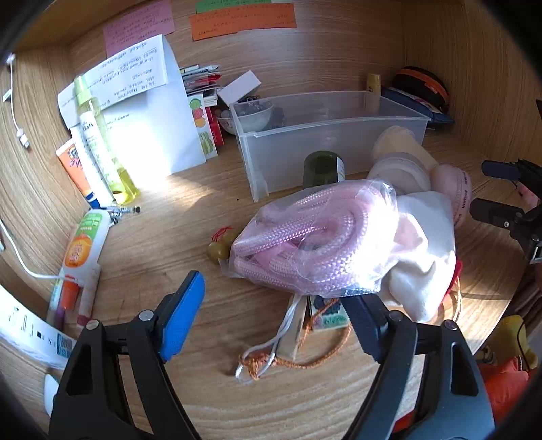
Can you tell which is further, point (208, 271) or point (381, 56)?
point (381, 56)

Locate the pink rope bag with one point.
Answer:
(315,234)

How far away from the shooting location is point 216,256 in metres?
0.175

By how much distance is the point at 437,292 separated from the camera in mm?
85

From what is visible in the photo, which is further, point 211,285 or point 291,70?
point 291,70

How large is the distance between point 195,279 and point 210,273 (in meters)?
0.077

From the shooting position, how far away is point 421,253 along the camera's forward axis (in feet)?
0.297

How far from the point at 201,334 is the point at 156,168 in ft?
0.881

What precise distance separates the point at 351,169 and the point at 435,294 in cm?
16.2

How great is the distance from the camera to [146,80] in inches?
6.69

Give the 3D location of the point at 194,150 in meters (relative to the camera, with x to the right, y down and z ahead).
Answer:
(-0.118, -0.106, 0.295)

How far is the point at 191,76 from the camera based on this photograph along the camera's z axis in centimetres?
22.9

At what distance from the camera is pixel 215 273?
173 millimetres

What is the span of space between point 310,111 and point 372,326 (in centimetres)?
32.2

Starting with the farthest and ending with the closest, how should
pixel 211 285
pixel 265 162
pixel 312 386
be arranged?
pixel 265 162, pixel 211 285, pixel 312 386

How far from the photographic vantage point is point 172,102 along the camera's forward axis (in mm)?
232

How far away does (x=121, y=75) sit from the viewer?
158mm

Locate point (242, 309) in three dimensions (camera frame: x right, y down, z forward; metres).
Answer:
(-0.022, 0.069, 0.148)
